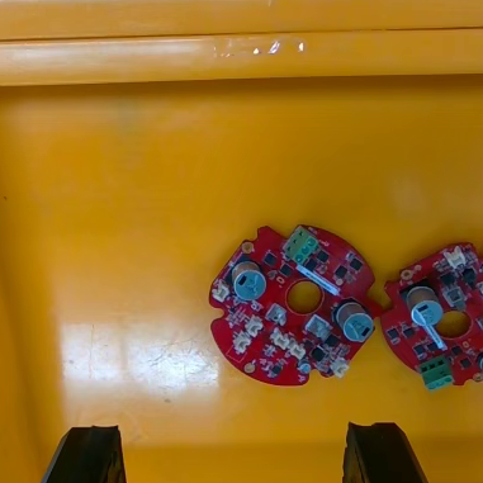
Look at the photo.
How wide is the green connector at 434,374 where the fingers would close on it in inches? Answer: 0.6
In the actual world, the green connector at 434,374 is how far from the circuit board at 265,337 in inches? Answer: 4.0
Is the yellow plastic bin at 386,36 or is the green connector at 434,374 the farther one from the camera? Answer: green connector
